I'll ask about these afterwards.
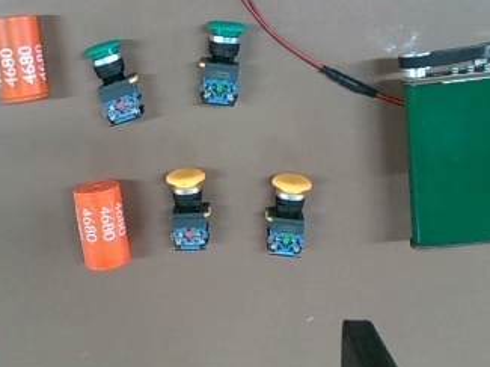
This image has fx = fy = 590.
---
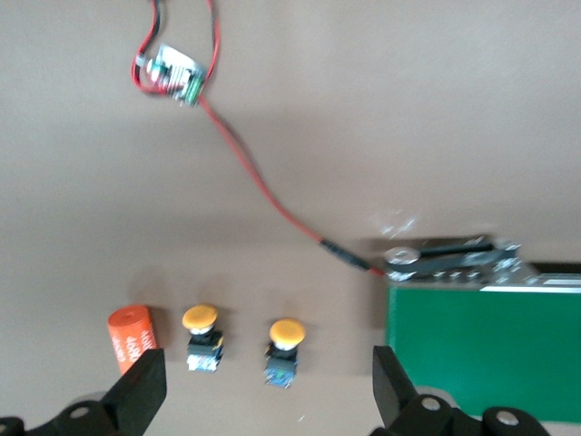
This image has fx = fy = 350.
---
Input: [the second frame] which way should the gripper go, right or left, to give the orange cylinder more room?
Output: Right.
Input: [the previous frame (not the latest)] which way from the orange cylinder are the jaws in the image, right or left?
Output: Right.
